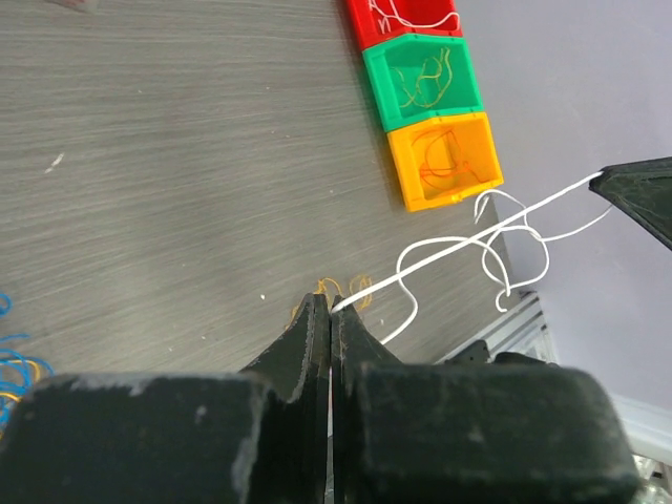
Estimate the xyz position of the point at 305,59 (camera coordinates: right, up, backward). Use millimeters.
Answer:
(-43, 264, -555)

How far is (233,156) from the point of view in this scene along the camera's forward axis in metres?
0.475

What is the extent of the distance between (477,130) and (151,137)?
1.595ft

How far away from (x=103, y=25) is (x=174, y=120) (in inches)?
4.29

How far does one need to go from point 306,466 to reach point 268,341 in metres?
0.422

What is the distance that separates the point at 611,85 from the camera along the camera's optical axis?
63.9 cm

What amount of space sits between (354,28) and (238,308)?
1.477 ft

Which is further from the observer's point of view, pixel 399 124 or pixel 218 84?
pixel 399 124

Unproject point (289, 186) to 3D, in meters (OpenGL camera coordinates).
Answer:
(-0.060, 0.085, -0.515)

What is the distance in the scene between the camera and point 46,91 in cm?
37.2

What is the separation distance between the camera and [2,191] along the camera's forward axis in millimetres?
344

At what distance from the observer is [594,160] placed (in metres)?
0.683

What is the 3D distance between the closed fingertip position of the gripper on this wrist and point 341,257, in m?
0.401

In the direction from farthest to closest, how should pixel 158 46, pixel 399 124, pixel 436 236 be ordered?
pixel 436 236, pixel 399 124, pixel 158 46

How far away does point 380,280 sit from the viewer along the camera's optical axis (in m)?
0.586

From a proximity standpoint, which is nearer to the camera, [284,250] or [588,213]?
[284,250]

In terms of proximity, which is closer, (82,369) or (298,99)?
(82,369)

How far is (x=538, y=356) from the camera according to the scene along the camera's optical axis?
80.4 cm

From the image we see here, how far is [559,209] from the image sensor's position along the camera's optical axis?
0.749 m

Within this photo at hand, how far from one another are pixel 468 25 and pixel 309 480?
89.3 centimetres

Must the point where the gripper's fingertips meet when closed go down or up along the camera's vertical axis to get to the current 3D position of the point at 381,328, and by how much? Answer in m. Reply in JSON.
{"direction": "down", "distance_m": 0.085}

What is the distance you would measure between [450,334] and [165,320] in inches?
17.27

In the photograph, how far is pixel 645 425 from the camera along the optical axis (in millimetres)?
701

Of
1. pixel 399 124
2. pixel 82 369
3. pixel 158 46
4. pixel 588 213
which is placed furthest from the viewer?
pixel 588 213

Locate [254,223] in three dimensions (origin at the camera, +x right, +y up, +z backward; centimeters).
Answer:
(-9.6, 3.6, -48.1)

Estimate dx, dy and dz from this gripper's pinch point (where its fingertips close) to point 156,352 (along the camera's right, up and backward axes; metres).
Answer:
(-0.173, -0.078, -0.251)

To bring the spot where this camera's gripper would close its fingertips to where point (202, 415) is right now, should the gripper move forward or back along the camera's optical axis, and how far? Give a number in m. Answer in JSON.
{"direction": "back", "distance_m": 0.117}
